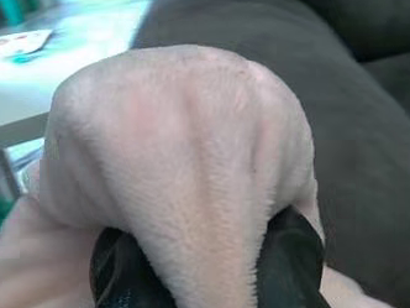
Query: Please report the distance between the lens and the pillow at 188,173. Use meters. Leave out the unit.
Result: 0.07
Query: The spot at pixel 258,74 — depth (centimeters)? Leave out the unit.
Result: 8
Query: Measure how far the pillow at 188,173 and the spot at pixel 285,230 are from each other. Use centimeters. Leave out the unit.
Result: 2
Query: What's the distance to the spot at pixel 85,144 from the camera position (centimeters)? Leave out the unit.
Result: 7
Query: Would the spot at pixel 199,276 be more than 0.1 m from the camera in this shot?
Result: No
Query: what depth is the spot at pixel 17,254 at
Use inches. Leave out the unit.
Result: 5
